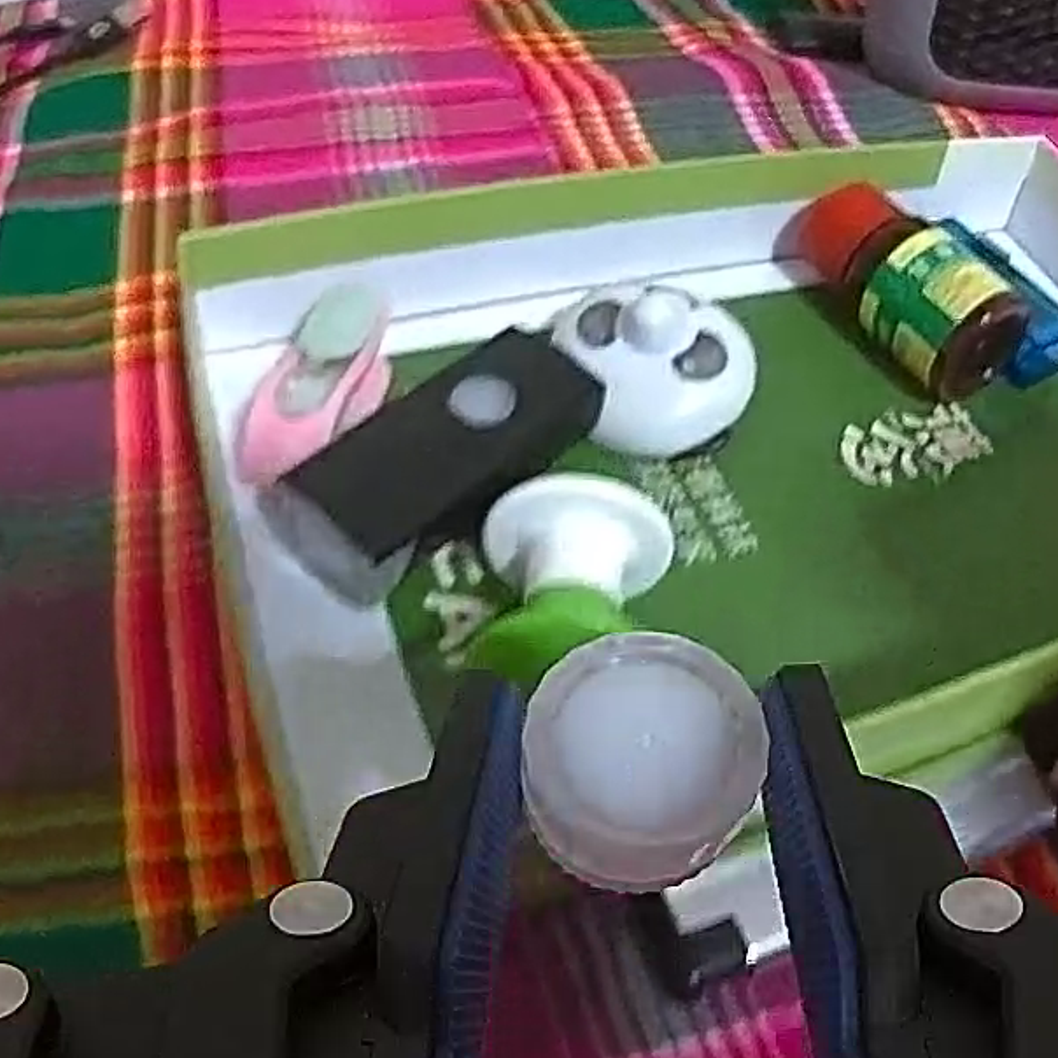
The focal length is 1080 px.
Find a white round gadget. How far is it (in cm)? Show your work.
Location: (655, 372)
Edge pixels: (628, 283), (696, 452)
Size in pixels = sqrt((696 - 628)**2 + (452 - 283)**2) = 182 px
True size ~ 3.9 cm
Depth = focal length * true size / size in pixels = 1080 * 3.9 / 182 = 23.1 cm
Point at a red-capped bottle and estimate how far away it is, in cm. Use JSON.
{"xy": [911, 291], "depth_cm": 24.6}
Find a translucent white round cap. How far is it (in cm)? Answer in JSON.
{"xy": [641, 775], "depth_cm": 10.9}
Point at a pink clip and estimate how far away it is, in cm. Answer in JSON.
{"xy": [319, 386], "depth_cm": 20.6}
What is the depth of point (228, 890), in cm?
15.4
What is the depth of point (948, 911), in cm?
7.5
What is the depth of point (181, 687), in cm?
17.9
